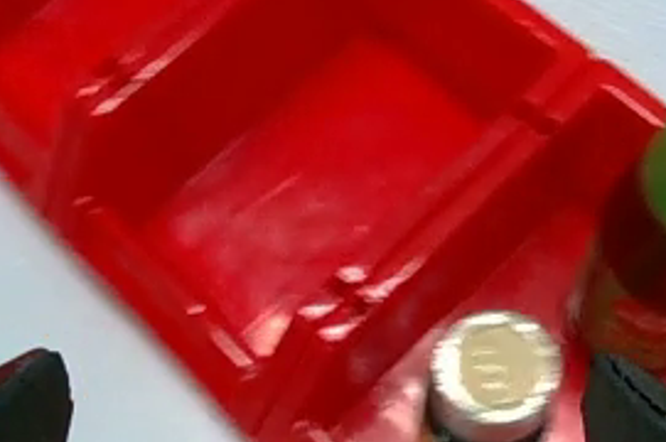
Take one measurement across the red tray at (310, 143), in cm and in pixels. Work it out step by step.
Real size: about 18.0 cm
Edge pixels: (170, 347), (528, 7)
Size in the image = sqrt((528 - 170)^2 + (347 - 7)^2) = 494 px
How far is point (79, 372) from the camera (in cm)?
39.5
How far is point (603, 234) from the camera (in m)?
0.298
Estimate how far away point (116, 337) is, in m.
0.398
